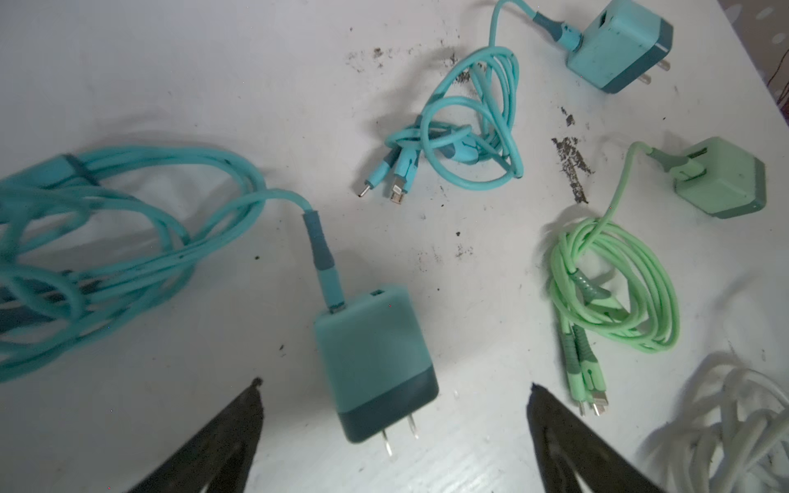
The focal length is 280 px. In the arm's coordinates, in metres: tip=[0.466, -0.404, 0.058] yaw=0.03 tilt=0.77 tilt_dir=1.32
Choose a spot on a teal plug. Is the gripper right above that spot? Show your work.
Teal plug: at (375, 363)
Spot straight below the gripper: (385, 390)
Gap right in the picture ≈ -0.004 m
Gap up in the picture ≈ 0.009 m
Picture right, in the arm's axes = (cos(yaw), sin(yaw)) = (cos(0.03), sin(0.03)) = (1.000, 0.030)
Picture up, in the arm's axes = (-sin(yaw), cos(yaw)) = (-0.030, 1.000)
Move = gap right × picture right + gap up × picture up = -0.004 × (1.000, 0.030) + 0.009 × (-0.030, 1.000) = (-0.004, 0.009) m
New position = tip + move = (0.466, -0.404) + (-0.004, 0.009) = (0.462, -0.395) m
Distance to move = √((-0.004)² + 0.009²) = 0.010 m
Lined up (within 0.02 m)? 0.010 < 0.02, so yes
